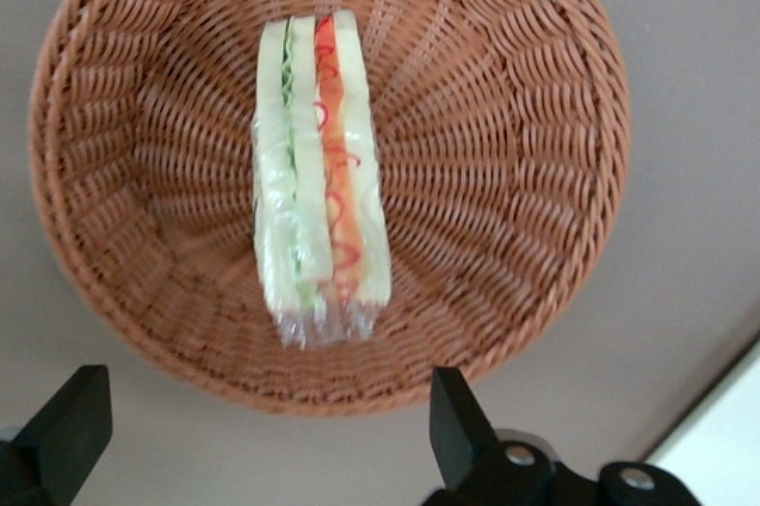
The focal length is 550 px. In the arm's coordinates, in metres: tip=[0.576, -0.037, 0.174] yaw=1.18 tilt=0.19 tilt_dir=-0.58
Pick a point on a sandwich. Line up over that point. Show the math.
Sandwich: at (321, 182)
Spot straight below the gripper: (285, 304)
Error right in the picture ~ 0.013 m
Error up in the picture ~ 0.036 m
Picture right, in the arm's axes = (cos(yaw), sin(yaw)) = (cos(1.18), sin(1.18)) = (0.381, 0.925)
Picture up, in the arm's axes = (-sin(yaw), cos(yaw)) = (-0.925, 0.381)
Move = error right * picture right + error up * picture up = 0.013 * (0.381, 0.925) + 0.036 * (-0.925, 0.381) = (-0.028, 0.026) m
Goal = tip + move = (0.576, -0.037) + (-0.028, 0.026) = (0.548, -0.011) m
Length of the move = sqrt((-0.028)**2 + 0.026**2) = 0.038 m
Lined up to begin with (within 0.02 m)? 0.038 >= 0.02, so no
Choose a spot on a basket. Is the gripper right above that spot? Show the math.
Basket: at (143, 66)
Spot straight below the gripper: (285, 304)
Error right in the picture ~ -0.084 m
Error up in the picture ~ 0.072 m
Picture right, in the arm's axes = (cos(yaw), sin(yaw)) = (cos(1.18), sin(1.18)) = (0.381, 0.925)
Picture up, in the arm's axes = (-sin(yaw), cos(yaw)) = (-0.925, 0.381)
Move = error right * picture right + error up * picture up = -0.084 * (0.381, 0.925) + 0.072 * (-0.925, 0.381) = (-0.099, -0.050) m
Goal = tip + move = (0.576, -0.037) + (-0.099, -0.050) = (0.477, -0.087) m
Length of the move = sqrt((-0.099)**2 + (-0.050)**2) = 0.111 m
Lined up (within 0.02 m)? 0.111 >= 0.02, so no
